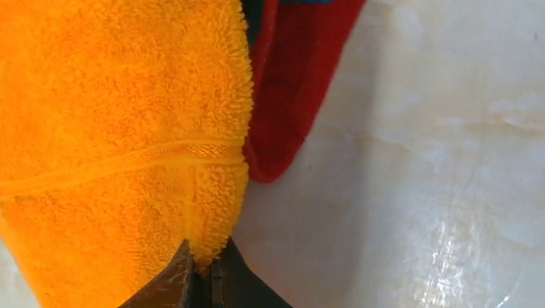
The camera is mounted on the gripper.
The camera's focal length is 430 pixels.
Input: How far is the spot at x=513, y=68 located from the spot at x=362, y=288? (in m)
Output: 0.087m
Input: How far is the spot at x=212, y=228 from me, looking through this camera? (in m)
Output: 0.122m
Input: What distance is the spot at x=277, y=196 from the camera at? (in m)
Output: 0.159m
Input: Estimate the camera's range to the spot at x=206, y=305. (in m)
Output: 0.103m
